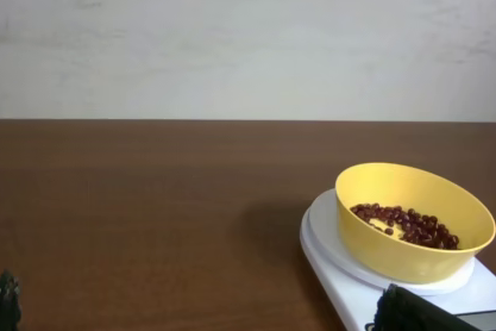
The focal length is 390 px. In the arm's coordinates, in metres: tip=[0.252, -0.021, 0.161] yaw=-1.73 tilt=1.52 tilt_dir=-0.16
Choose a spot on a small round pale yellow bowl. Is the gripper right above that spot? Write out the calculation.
Small round pale yellow bowl: at (384, 183)
Where the gripper would land: below the image
Error right in the image: about 0.177 m
Error up in the image: about 0.245 m
Image right, in the arm's axes = (cos(yaw), sin(yaw)) = (cos(-1.73), sin(-1.73)) = (-0.159, -0.987)
Image up, in the arm's axes = (-sin(yaw), cos(yaw)) = (0.987, -0.159)
Move = error right * image right + error up * image up = 0.177 * (-0.159, -0.987) + 0.245 * (0.987, -0.159) = (0.214, -0.214) m
Target = tip + move = (0.252, -0.021) + (0.214, -0.214) = (0.466, -0.235) m
Length of the move = sqrt(0.214^2 + (-0.214)^2) = 0.303 m
Lined up (within 0.02 m)? 0.303 >= 0.02, so no
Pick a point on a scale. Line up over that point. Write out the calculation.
Scale: at (471, 295)
Where the gripper would land: below the image
Error right in the image: about 0.226 m
Error up in the image: about 0.155 m
Image right, in the arm's axes = (cos(yaw), sin(yaw)) = (cos(-1.73), sin(-1.73)) = (-0.159, -0.987)
Image up, in the arm's axes = (-sin(yaw), cos(yaw)) = (0.987, -0.159)
Move = error right * image right + error up * image up = 0.226 * (-0.159, -0.987) + 0.155 * (0.987, -0.159) = (0.117, -0.248) m
Target = tip + move = (0.252, -0.021) + (0.117, -0.248) = (0.369, -0.269) m
Length of the move = sqrt(0.117^2 + (-0.248)^2) = 0.274 m
Lined up to begin with (within 0.02 m)? 0.274 >= 0.02, so no
